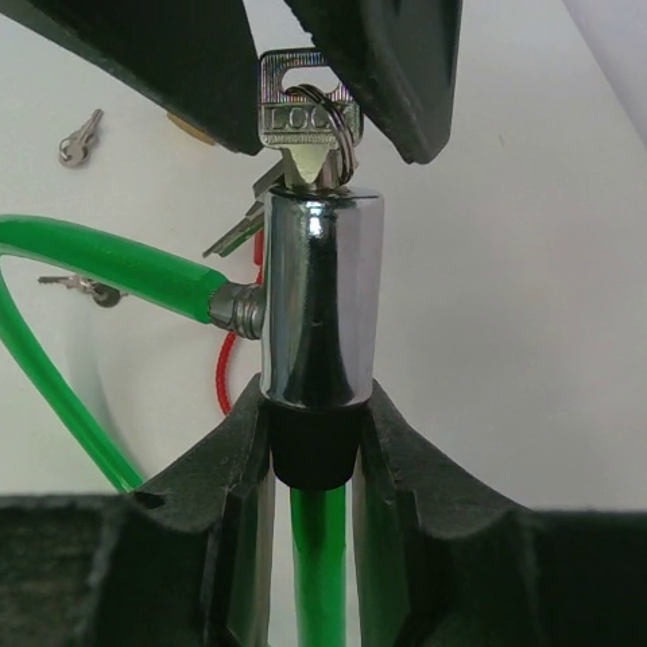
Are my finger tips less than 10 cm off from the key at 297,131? Yes.
